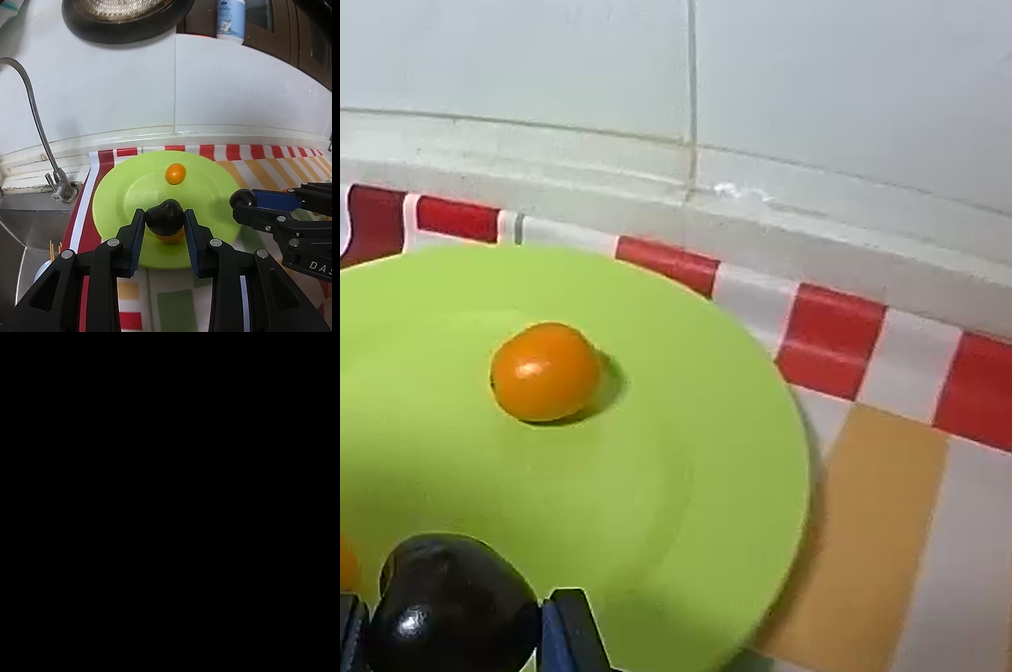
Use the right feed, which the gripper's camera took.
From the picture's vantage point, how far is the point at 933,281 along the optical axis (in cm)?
28.2

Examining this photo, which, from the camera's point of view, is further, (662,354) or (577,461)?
(662,354)

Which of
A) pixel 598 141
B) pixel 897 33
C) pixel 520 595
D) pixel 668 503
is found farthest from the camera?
pixel 598 141

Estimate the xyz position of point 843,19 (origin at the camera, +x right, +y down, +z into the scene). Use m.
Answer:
(0.063, -0.107, 0.255)

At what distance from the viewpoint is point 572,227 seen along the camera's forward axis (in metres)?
0.320

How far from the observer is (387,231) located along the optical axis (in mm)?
345

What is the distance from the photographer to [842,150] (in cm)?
28.4

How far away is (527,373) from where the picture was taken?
243 mm

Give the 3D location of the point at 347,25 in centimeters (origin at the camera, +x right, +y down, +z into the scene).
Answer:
(-14.1, -14.6, 31.9)

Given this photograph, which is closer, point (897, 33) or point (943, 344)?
point (897, 33)

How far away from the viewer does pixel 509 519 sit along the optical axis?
8.81 inches

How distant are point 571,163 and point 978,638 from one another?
23.6cm

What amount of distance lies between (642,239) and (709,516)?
13.2cm

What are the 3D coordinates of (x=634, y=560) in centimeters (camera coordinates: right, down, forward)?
(-1.0, 6.1, 21.1)

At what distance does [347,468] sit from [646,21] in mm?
192

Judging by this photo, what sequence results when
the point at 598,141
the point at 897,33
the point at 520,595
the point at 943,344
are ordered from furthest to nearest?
the point at 598,141
the point at 943,344
the point at 897,33
the point at 520,595

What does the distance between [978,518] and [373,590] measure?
189mm

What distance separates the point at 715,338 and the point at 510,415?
75 mm

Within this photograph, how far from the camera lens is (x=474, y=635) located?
0.350 feet

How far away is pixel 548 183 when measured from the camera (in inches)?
12.53

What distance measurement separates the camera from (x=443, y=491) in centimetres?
23.0

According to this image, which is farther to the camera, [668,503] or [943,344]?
[943,344]
